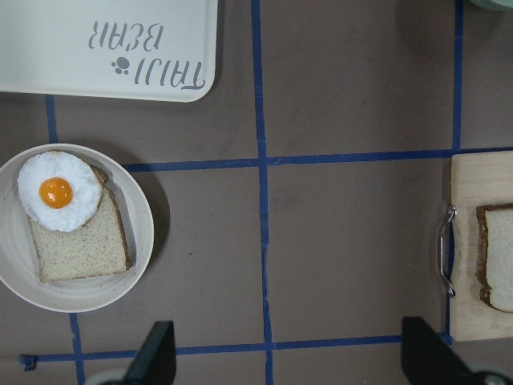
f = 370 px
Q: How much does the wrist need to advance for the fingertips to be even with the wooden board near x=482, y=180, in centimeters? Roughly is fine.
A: 29 centimeters ahead.
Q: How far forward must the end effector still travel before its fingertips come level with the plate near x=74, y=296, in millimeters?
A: 283 millimeters forward.
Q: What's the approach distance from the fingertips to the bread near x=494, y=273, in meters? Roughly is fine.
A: Close to 0.28 meters.
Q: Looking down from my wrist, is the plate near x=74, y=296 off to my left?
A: yes
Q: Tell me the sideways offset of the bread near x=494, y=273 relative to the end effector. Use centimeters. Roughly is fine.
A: About 27 centimeters right, I think.
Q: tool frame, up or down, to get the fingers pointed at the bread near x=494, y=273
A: Shift down.
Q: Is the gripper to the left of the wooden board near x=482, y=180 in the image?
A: yes
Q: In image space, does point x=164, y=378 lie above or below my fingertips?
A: Point x=164, y=378 appears below the fingertips in the picture.
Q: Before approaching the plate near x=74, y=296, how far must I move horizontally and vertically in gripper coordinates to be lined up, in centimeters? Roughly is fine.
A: It's 24 centimeters left and 10 centimeters down in the gripper's frame.
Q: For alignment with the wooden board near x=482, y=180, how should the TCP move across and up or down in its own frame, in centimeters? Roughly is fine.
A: Shift 25 centimeters right and 4 centimeters up.
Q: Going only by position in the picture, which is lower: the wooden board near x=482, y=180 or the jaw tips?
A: In the picture, the jaw tips appear lower than the wooden board near x=482, y=180.
